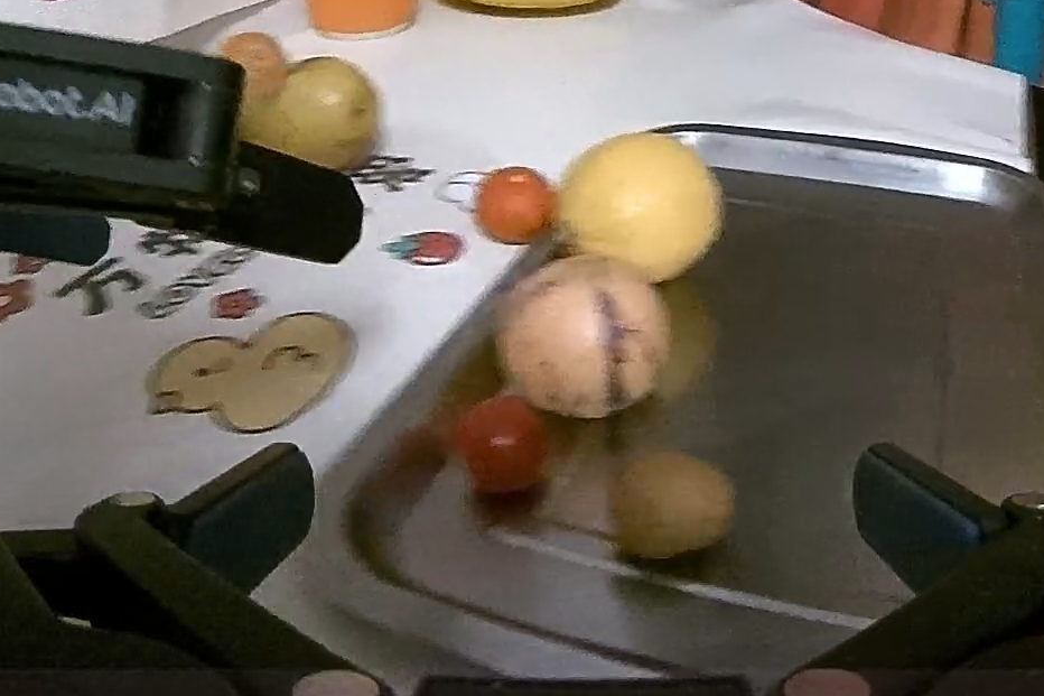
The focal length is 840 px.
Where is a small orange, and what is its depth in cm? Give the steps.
Position in the image: (514, 202)
Endpoints: (514, 167), (514, 243)
Apparent span = 243 - 167 = 76 px
Real span ≈ 3.0 cm
Distance from the camera = focal length × real span / apparent span = 840 × 3.0 / 76 = 33.2 cm
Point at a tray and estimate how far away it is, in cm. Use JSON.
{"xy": [882, 293], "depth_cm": 30.0}
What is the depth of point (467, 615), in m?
0.171
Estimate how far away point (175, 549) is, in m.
0.073
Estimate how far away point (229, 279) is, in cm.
30.1
